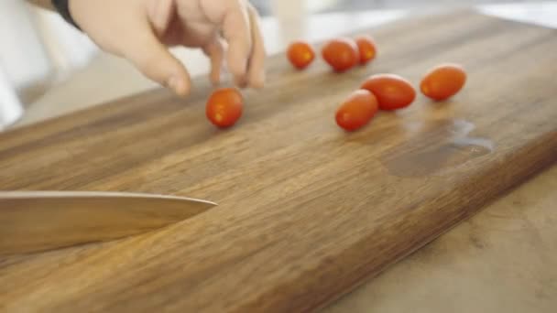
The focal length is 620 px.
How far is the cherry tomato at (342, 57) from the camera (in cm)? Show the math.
Edge pixels: (321, 54), (359, 54)
Actual span ~ 2.9 cm
Span in the image = 359 - 321 = 38 px
Depth = focal length * actual span / span in the image = 620 * 2.9 / 38 = 47.3 cm
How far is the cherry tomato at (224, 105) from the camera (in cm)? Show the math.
Edge pixels: (224, 87), (224, 128)
Actual span ~ 2.7 cm
Span in the image = 128 - 87 = 41 px
Depth = focal length * actual span / span in the image = 620 * 2.7 / 41 = 40.8 cm
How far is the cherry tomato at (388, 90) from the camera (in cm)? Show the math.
Edge pixels: (360, 88), (414, 88)
Actual span ~ 3.5 cm
Span in the image = 414 - 360 = 54 px
Depth = focal length * actual span / span in the image = 620 * 3.5 / 54 = 40.2 cm
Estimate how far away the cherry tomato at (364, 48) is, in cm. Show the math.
Edge pixels: (362, 36), (367, 63)
Actual span ~ 2.2 cm
Span in the image = sqrt((367 - 362)**2 + (63 - 36)**2) = 27 px
Depth = focal length * actual span / span in the image = 620 * 2.2 / 27 = 50.5 cm
